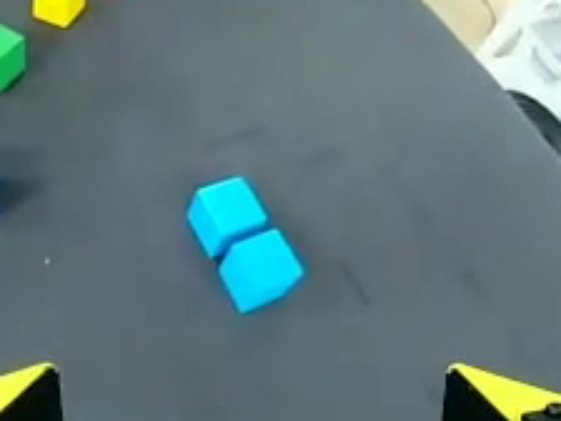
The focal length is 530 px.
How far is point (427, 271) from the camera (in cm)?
33.9
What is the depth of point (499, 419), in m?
0.08
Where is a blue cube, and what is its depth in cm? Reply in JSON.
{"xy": [264, 269], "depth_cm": 26.9}
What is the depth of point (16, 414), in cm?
8.5
